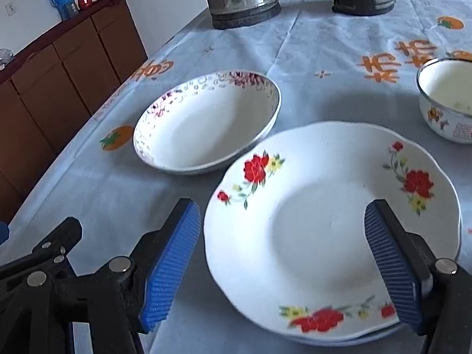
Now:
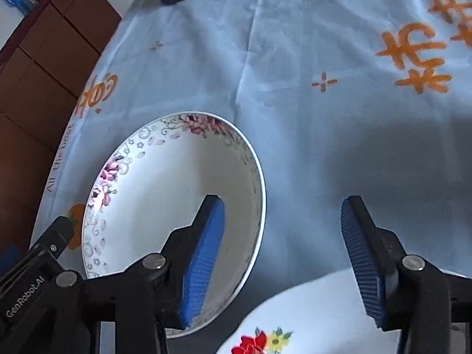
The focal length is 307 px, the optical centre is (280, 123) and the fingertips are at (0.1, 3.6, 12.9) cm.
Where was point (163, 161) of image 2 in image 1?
[208, 100]
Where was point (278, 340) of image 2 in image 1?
[275, 163]
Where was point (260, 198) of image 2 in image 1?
[274, 110]
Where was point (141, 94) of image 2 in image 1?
[194, 72]
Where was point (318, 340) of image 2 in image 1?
[301, 174]
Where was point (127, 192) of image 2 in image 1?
[177, 113]
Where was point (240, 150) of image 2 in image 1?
[267, 90]
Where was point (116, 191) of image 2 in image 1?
[169, 111]
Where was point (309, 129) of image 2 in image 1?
[308, 92]
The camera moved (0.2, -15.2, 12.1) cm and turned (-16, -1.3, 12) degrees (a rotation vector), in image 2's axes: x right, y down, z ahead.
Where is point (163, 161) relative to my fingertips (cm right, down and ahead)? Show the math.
Match in image 1: (208, 100)
Lens distortion: small
Corrected for the turn = (208, 100) rotated by (16, 1.3, -12) degrees = (199, 27)
Parallax in y = 27 - 161 = -134 px
Pixels from centre = 27 - 123 = -96 px
Depth = (focal length × move down - pixels from centre × move ahead) / parallax = (307 × (-15.2) - (-96) × 12.1) / (-134) = (-4666.4 - (-1161.6)) / (-134) = -3504.8 / (-134) = 26.2 cm
Right of the camera ≈ -10.6 cm
Down from the camera ≈ 3.4 cm
From the fingertips = (right, down, depth) - fingertips = (-10.6, 3.4, 26.2) - (0.1, 3.6, 12.9) = (-10.7, -0.2, 13.3) cm
Between the fingers? no
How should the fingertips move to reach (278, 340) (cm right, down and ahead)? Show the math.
Match in image 1: (275, 163)
Lens distortion: too large to triangulate
Depth ≈ 13.1 cm
Right of the camera ≈ -0.1 cm
Down from the camera ≈ 11.3 cm
From the fingertips = (right, down, depth) - fingertips = (-0.1, 11.3, 13.1) - (0.1, 3.6, 12.9) = (-0.2, 7.7, 0.2) cm
Between the fingers? no
